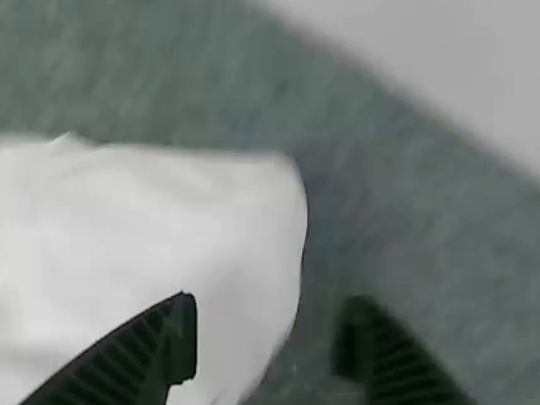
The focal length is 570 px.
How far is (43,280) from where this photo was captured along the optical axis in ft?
0.818

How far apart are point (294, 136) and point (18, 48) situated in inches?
5.95

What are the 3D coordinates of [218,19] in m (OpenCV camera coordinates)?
(-0.030, -0.105, 0.329)

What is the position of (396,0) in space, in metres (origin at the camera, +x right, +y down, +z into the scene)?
(0.074, -0.118, 0.343)

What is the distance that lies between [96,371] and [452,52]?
1.058ft

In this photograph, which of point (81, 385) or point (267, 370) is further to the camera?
point (267, 370)

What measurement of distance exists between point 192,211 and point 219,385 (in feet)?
0.279

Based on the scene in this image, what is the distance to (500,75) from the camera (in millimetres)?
365

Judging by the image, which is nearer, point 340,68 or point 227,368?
point 227,368

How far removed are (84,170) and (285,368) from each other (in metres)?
0.141

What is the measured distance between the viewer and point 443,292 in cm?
34.7

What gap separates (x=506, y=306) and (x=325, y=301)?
132 millimetres

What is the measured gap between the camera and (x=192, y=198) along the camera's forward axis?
0.920 ft

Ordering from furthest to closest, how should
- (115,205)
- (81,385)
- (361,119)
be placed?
(361,119) > (115,205) > (81,385)

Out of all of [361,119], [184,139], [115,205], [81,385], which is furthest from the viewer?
[361,119]

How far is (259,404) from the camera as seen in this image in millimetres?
280

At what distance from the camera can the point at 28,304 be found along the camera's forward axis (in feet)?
0.804

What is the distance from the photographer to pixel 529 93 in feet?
1.214

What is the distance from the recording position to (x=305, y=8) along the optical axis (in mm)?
354

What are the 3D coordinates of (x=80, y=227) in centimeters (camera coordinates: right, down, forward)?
(-8.8, 1.1, 26.0)

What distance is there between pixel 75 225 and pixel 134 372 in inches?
6.79

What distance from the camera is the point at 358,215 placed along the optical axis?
1.098 feet

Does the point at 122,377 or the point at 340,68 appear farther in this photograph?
the point at 340,68
